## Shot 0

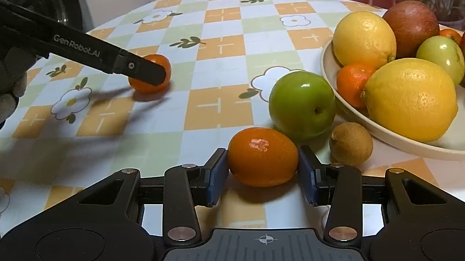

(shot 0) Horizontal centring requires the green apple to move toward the left.
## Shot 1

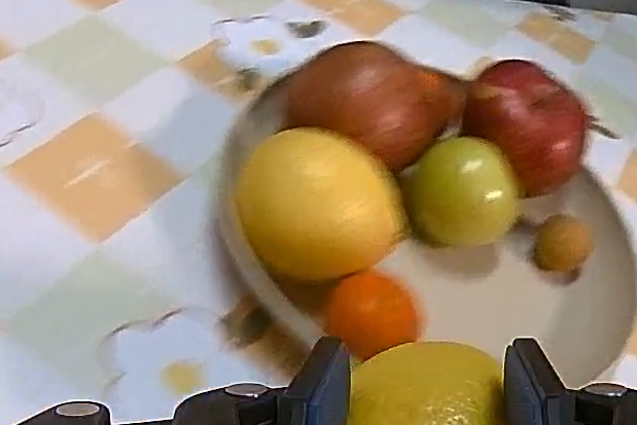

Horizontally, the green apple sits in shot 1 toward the right.
